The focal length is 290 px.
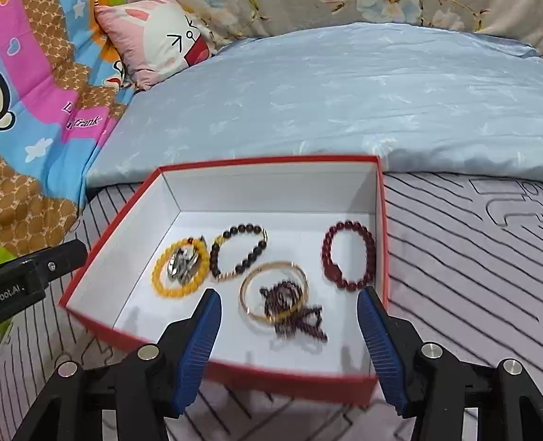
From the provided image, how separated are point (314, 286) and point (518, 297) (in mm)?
173

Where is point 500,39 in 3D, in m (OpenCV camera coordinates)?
(0.778, -0.636, 0.623)

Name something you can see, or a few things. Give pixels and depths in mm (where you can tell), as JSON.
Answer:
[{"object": "pink pillow", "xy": [156, 33], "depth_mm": 722}, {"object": "purple bead string", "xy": [295, 318]}, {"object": "dark bead bracelet", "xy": [240, 252]}, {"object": "striped grey mat", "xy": [499, 283], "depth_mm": 178}, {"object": "red bead bracelet", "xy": [346, 254]}, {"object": "yellow bead bracelet", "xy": [160, 277]}]

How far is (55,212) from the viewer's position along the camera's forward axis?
0.40 meters

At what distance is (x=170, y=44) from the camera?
2.512ft

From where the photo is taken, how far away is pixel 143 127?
1.631 feet

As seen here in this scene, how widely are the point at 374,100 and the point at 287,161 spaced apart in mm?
228

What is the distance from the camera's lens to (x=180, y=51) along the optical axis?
0.80 m

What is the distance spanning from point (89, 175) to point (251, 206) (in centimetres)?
31.3

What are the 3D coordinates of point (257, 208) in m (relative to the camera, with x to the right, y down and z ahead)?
(-0.015, -0.012, 0.304)

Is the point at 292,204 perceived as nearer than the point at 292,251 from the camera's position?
No

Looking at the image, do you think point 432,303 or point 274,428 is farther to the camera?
point 432,303

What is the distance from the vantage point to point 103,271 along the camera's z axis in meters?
0.23

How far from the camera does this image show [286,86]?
498mm

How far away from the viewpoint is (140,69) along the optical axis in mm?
741

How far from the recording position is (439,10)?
2.221 feet

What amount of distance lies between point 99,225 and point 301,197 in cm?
28.5
